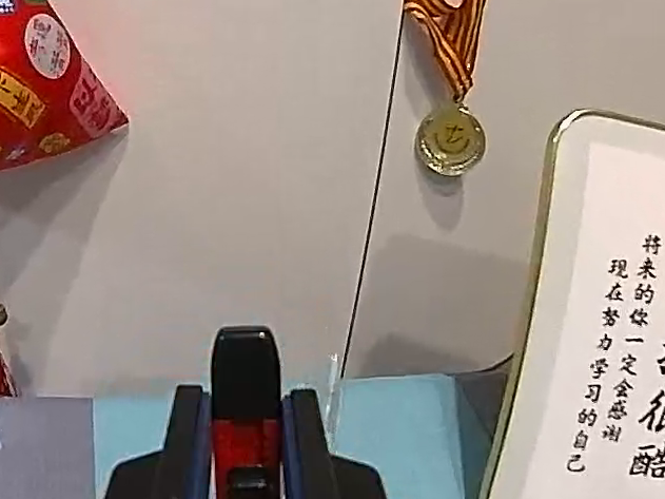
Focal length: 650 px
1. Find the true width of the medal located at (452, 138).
It measures about 2.5 inches.
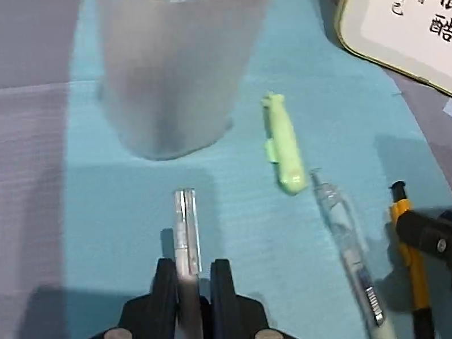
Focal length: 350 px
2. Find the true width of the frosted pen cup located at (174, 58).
It measures about 2.4 inches.
